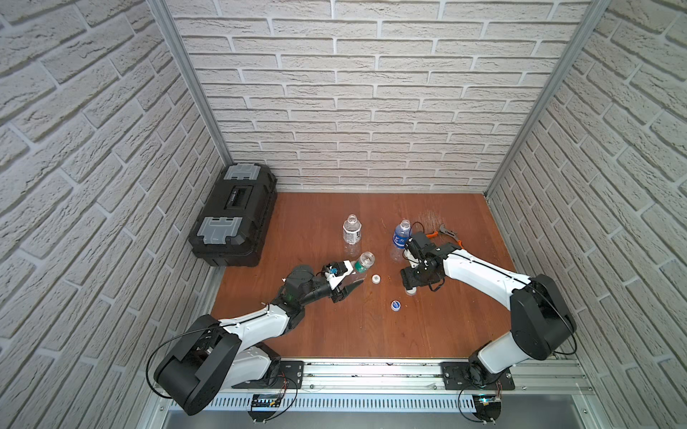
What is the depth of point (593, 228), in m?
0.719
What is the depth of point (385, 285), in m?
0.945
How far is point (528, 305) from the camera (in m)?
0.445
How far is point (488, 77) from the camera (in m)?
0.869
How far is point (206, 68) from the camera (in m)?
0.846
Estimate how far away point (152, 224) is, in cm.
71.9
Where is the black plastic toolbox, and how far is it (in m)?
(231, 228), 0.869 m
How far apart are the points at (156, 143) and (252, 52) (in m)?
0.398
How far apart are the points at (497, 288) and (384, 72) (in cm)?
73.4
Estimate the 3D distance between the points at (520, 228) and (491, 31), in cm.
70.6
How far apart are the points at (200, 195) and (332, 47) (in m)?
0.677
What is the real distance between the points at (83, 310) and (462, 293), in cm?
102.3
